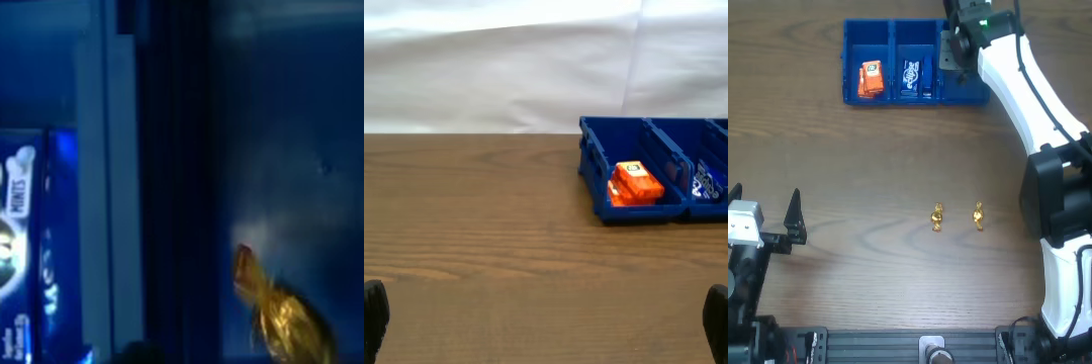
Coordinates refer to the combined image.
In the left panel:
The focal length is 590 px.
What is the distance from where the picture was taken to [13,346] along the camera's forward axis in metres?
0.208

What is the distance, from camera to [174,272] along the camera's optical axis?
0.529 feet

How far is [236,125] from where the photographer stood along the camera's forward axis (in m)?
0.215

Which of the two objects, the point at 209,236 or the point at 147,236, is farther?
the point at 209,236

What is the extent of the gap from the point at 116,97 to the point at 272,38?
0.303 feet

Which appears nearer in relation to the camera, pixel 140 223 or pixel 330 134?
pixel 140 223

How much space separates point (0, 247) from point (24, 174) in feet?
0.080

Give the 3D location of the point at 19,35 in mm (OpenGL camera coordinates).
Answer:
(-58, 54, -232)

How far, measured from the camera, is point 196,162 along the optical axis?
191 mm

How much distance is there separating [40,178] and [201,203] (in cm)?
5.3

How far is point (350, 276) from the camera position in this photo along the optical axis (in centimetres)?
20.4

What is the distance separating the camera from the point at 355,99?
205 millimetres

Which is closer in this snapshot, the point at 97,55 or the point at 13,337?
the point at 97,55

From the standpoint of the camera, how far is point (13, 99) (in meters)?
0.231

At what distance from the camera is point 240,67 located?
215 mm

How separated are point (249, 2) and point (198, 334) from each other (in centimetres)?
11.8

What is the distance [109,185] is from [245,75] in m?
0.092

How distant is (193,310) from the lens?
175 mm

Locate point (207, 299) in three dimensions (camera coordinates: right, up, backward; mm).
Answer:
(9, -37, -193)

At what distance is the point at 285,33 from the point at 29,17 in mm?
94

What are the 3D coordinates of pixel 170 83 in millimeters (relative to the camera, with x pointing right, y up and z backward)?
(-2, 27, -169)
